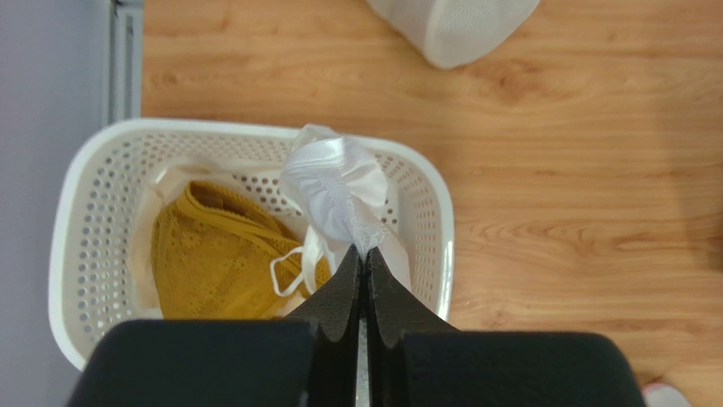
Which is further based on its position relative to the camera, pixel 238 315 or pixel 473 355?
pixel 238 315

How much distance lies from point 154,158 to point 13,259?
17.9 cm

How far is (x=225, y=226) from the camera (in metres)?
0.34

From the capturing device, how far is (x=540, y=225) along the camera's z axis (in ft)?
1.39

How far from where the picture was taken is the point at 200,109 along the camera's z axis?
0.42 metres

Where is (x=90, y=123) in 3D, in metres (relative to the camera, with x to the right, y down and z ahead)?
(-0.341, -0.103, 0.448)

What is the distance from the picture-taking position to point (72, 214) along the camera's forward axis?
0.33 m

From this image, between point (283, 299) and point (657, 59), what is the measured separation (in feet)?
1.68

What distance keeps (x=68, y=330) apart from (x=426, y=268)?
33.2 cm

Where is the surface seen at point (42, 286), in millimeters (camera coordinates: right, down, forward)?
(-363, 89, 406)

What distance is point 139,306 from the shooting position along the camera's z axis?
0.39 meters

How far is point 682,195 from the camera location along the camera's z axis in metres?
0.43

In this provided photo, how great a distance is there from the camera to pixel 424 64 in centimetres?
42.7

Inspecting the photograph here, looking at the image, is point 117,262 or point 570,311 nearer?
point 117,262

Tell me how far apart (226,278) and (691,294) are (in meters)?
0.51

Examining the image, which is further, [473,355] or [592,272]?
[592,272]

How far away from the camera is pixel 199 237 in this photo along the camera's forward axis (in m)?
0.33

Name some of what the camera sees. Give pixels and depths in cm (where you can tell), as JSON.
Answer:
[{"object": "garment", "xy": [212, 254], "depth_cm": 33.1}, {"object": "basket", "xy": [76, 220], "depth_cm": 33.1}, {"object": "bra", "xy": [335, 191]}, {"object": "table", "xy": [551, 170], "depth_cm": 42.5}]
